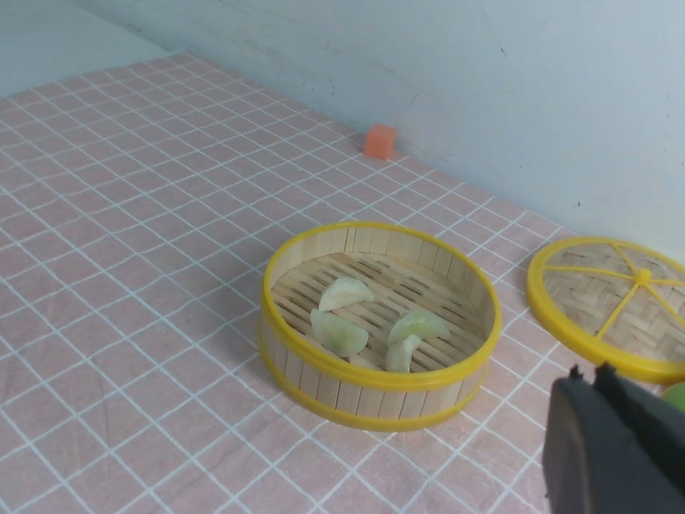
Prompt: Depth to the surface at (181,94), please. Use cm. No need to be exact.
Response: From the viewpoint of this photo, the surface at (181,94) is 101 centimetres away.

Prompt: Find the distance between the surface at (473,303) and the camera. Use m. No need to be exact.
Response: Seen from the camera, the surface at (473,303) lies at a depth of 0.62 metres.

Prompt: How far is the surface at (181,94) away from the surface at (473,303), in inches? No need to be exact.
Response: As the crow flies, the surface at (181,94) to the surface at (473,303) is 24 inches.

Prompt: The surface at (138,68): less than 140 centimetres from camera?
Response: Yes.

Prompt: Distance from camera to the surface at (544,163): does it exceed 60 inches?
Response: No.

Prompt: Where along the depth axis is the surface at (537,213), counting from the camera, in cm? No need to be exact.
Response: Along the camera's viewing axis, the surface at (537,213) is 85 centimetres out.

